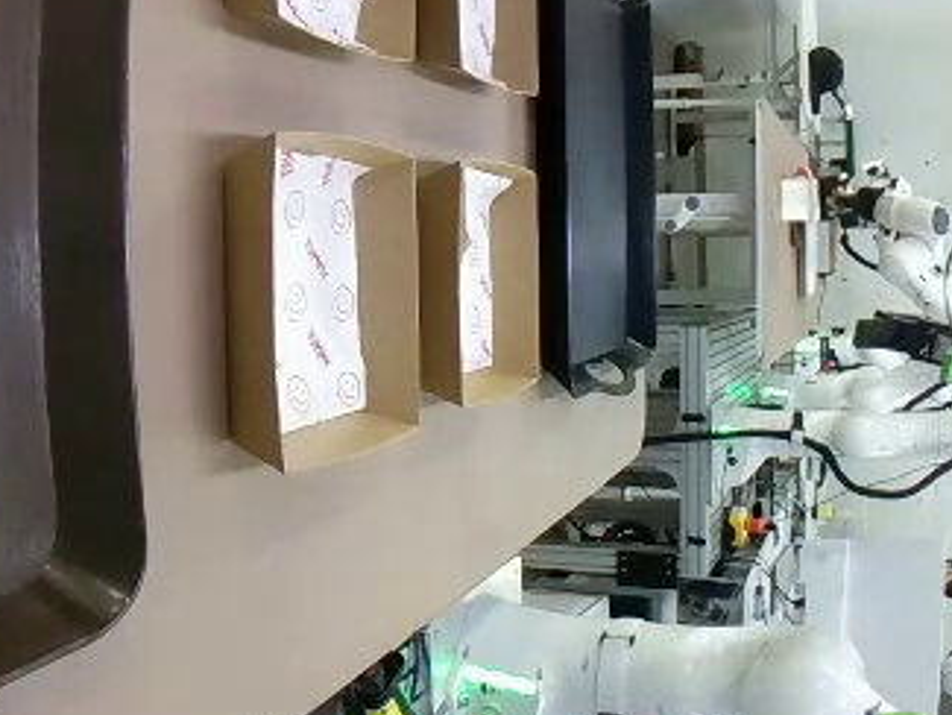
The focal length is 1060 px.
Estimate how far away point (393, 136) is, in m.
0.58
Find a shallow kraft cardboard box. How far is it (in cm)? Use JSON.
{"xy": [385, 191], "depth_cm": 54.0}
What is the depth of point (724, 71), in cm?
444.6
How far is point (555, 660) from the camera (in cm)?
101.1
